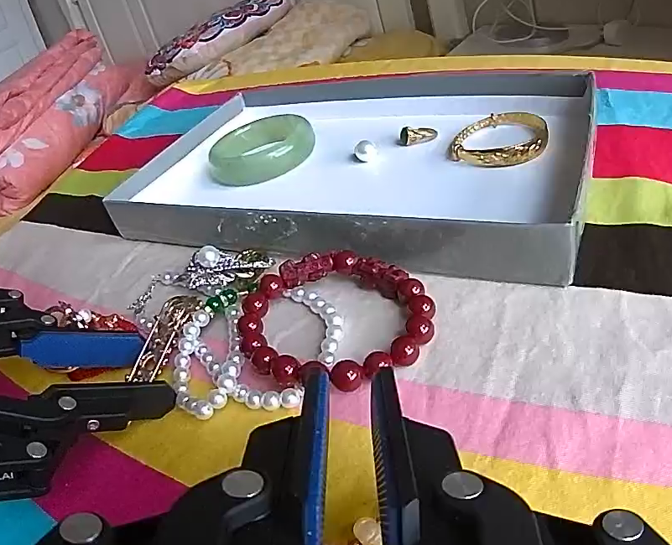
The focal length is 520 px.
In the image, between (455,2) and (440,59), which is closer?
(440,59)

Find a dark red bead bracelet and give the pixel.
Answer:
(416, 330)

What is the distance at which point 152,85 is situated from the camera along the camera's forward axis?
1.182 metres

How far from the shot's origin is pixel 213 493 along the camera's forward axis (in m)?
0.075

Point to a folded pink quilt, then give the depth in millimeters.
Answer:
(22,133), 1011 millimeters

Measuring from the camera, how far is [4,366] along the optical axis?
26.7 cm

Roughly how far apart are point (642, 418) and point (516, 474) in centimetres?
4.7

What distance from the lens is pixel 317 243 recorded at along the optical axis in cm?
24.7

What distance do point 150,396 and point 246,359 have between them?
0.142 ft

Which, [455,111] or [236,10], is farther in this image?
[236,10]

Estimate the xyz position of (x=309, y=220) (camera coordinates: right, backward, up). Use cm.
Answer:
(-1.2, -23.9, 2.4)

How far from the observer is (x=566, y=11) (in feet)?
2.979

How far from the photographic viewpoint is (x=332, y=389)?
19.5 cm

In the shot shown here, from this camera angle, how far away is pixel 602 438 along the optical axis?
145mm

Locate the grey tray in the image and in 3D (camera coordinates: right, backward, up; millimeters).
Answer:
[341,234], at (2, -236, 17)

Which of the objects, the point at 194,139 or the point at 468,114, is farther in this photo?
the point at 194,139

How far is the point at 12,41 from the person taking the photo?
1.855m

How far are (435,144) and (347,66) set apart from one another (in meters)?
0.237

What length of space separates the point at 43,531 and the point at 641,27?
45.17 inches

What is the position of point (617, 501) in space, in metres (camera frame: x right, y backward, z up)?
(0.084, -0.127, -0.069)
